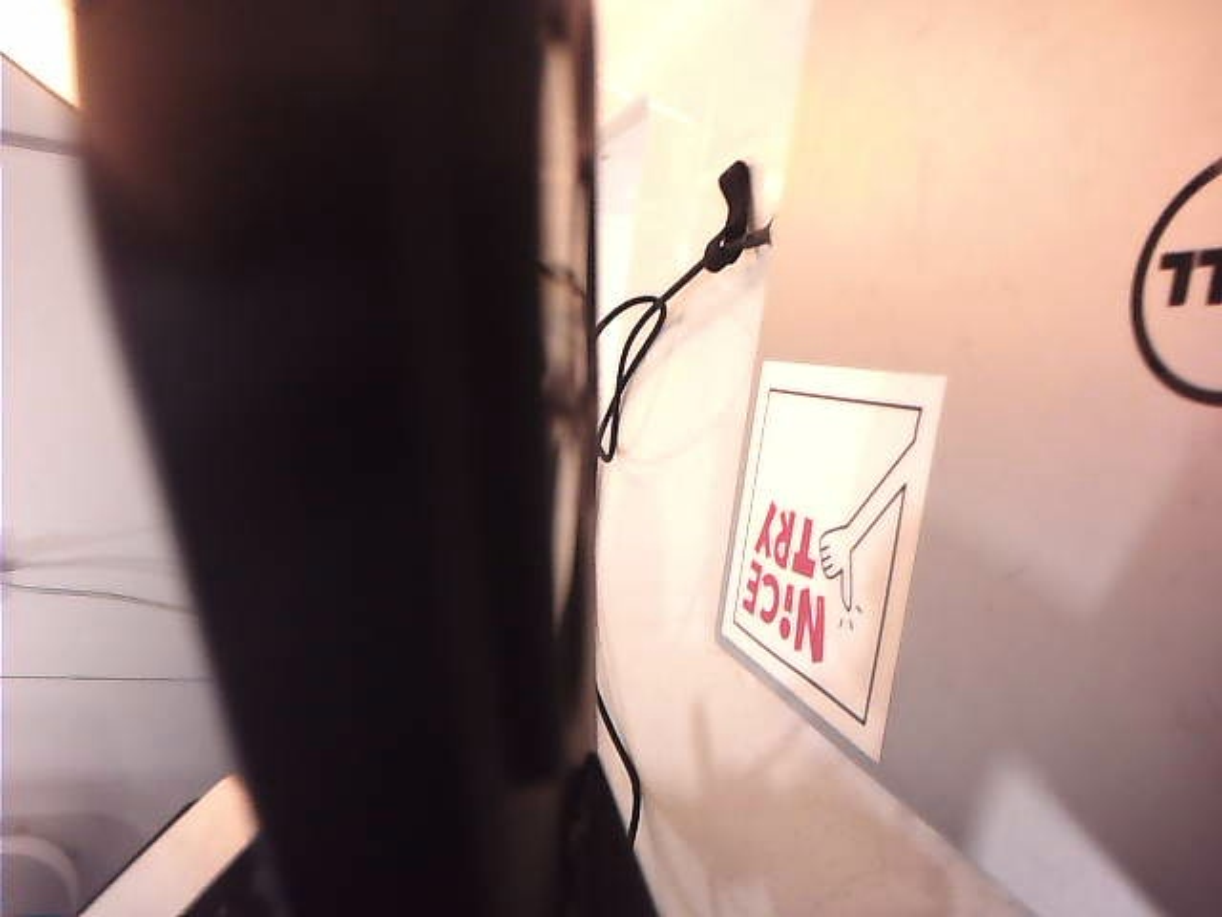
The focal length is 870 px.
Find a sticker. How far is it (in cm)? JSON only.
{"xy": [842, 438], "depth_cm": 23.1}
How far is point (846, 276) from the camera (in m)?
0.237
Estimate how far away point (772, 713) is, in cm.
26.9
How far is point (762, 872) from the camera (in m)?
0.270
